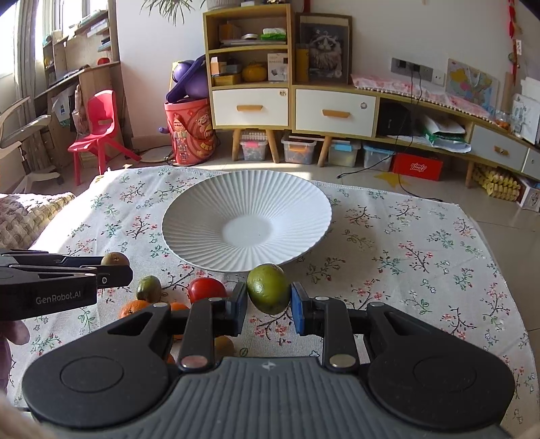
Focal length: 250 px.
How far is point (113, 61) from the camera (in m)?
1.175
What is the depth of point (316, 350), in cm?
20.2
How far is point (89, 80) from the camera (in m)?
1.082
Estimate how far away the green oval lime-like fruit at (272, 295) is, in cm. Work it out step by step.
Real span ≈ 2.9 cm
Edge pixels: (258, 266), (281, 312)
Span in pixels = √((281 - 258)² + (312 - 266)²) = 51 px
Depth = focal length × real span / span in pixels = 250 × 2.9 / 51 = 14.2 cm
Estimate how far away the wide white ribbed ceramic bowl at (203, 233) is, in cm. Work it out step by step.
Real span ≈ 20.3 cm
Edge pixels: (163, 237), (329, 202)
Span in pixels = √((329 - 163)² + (237 - 202)²) = 170 px
Depth = focal length × real span / span in pixels = 250 × 20.3 / 170 = 29.9 cm
